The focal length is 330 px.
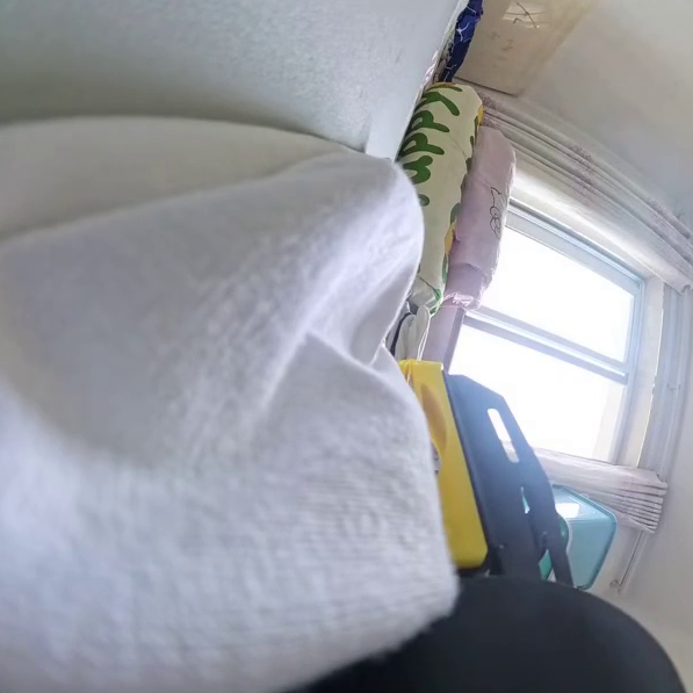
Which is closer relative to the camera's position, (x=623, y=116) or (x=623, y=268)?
(x=623, y=116)

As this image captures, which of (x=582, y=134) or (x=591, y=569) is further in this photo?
(x=582, y=134)

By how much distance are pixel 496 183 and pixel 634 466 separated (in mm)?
2873

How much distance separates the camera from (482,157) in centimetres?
152.5

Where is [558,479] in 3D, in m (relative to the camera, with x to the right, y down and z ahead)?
(1.490, 0.968, 1.887)

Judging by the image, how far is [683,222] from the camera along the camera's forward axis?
2.174m

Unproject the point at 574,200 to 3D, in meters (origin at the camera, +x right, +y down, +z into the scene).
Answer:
(1.803, -1.239, 2.091)

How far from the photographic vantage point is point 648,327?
2.410 m

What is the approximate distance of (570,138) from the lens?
217.3 centimetres

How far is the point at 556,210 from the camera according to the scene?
2357mm

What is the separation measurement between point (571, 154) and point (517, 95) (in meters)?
0.788

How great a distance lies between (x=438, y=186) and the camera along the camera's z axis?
4.328 ft

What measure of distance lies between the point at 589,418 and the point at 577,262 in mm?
1524

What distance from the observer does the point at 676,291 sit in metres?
2.245

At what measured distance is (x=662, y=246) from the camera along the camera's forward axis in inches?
81.77

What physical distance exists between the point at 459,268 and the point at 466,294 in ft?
0.469

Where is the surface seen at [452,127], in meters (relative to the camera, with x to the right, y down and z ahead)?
(0.471, -1.088, 1.345)

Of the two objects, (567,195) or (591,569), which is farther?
(567,195)

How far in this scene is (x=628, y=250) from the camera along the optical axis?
87.23 inches

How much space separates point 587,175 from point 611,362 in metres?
1.792

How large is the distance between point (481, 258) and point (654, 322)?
2.579m
